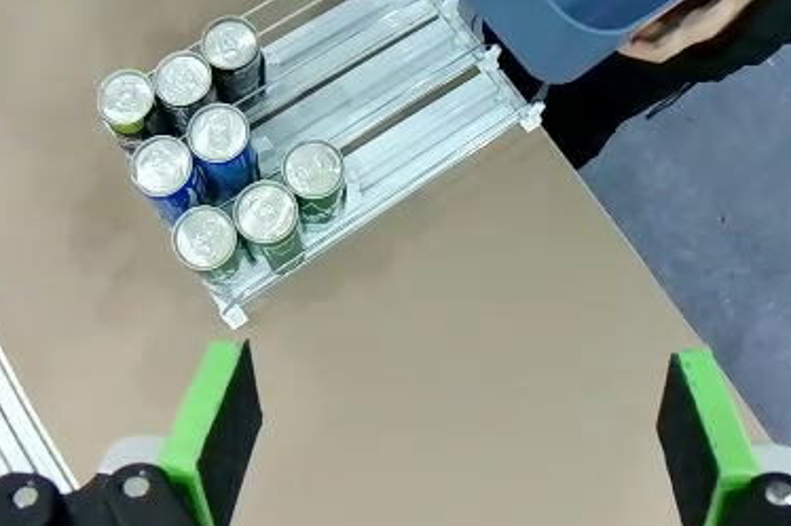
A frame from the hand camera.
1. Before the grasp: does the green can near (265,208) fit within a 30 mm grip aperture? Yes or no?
no
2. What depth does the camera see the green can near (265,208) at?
It's 59.5 cm away.
